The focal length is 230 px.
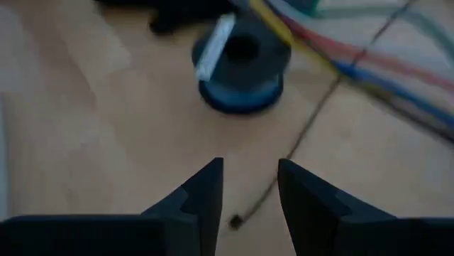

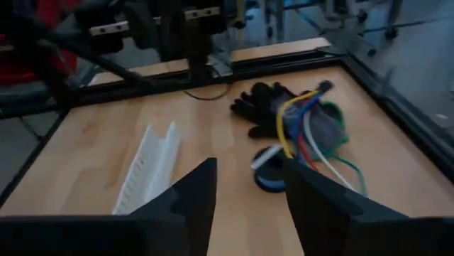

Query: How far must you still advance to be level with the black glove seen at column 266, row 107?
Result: Still 36.4 cm.
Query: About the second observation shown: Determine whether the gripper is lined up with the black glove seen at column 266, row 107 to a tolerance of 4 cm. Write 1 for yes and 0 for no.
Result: 0
